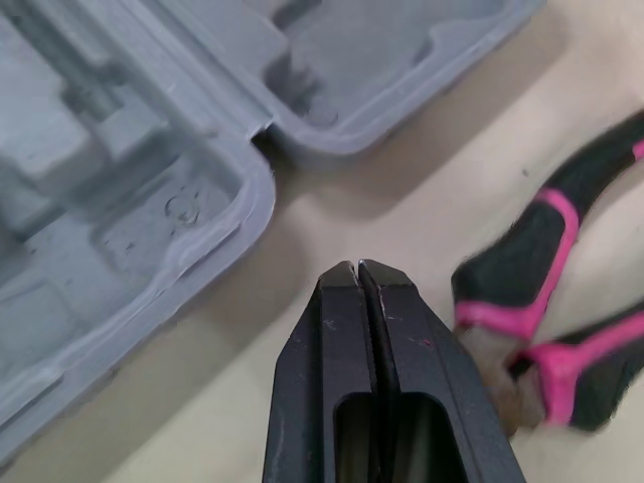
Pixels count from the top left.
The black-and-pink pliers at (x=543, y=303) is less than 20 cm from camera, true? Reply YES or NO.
YES
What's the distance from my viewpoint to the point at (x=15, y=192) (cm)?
roughly 9.3 cm
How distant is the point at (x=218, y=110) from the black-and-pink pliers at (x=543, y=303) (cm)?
roughly 9.1 cm
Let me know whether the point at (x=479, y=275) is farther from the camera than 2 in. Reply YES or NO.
YES
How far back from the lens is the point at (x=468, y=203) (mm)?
roughly 109 mm
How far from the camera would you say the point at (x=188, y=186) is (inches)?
roughly 4.0 in
